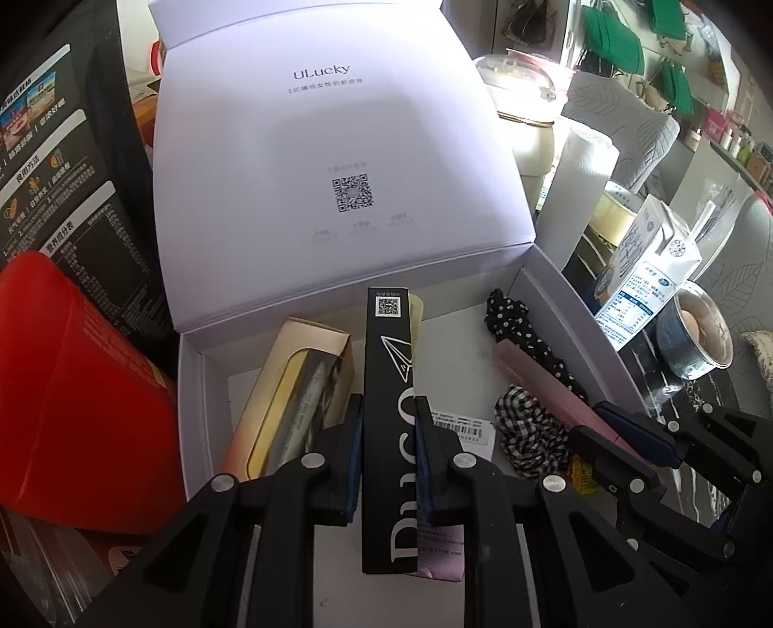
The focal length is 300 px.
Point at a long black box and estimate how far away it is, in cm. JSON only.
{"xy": [390, 550], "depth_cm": 7.8}
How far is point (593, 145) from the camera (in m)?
0.131
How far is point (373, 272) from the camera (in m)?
0.150
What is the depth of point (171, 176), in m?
0.117
